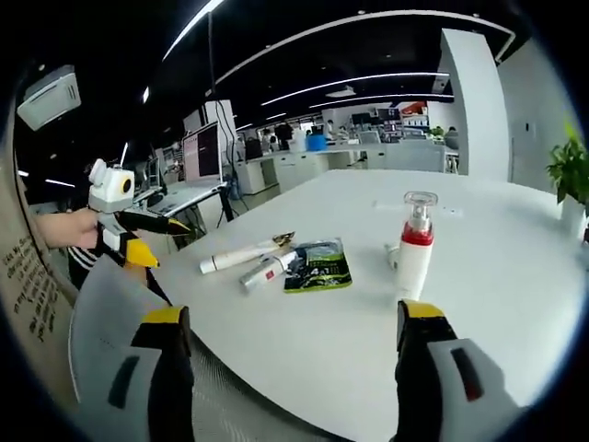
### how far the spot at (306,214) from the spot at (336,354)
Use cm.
46.4 cm

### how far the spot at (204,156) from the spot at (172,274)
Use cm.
47.2 cm

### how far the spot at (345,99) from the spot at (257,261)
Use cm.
578.9 cm

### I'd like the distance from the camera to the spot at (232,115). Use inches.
170.0 in

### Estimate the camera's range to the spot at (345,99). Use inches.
184.3 in

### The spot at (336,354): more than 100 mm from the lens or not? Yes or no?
yes

